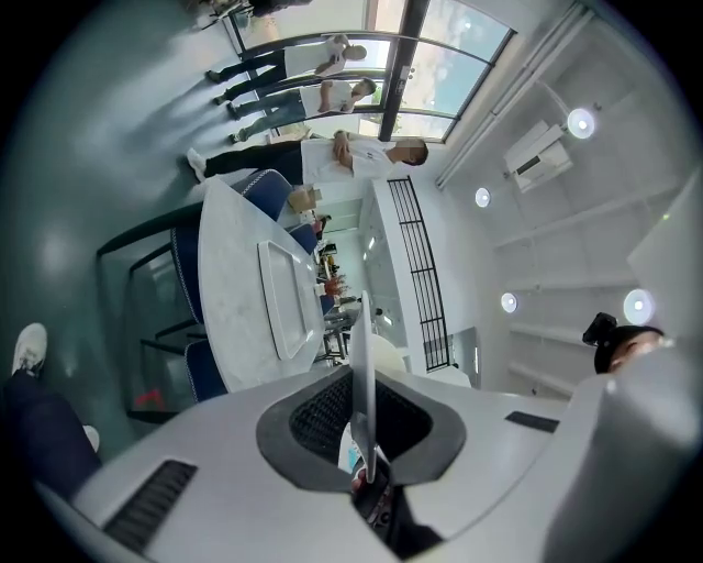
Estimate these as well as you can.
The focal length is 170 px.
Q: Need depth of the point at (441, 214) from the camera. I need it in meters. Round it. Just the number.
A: 4.6
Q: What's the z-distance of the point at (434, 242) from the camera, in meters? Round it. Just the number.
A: 4.5
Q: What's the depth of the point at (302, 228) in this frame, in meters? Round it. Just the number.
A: 1.0
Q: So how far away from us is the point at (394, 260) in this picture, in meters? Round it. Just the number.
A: 4.5
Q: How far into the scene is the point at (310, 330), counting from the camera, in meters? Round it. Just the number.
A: 0.9
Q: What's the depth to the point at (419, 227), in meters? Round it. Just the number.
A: 4.6
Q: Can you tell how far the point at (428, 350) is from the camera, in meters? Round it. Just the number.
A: 4.4
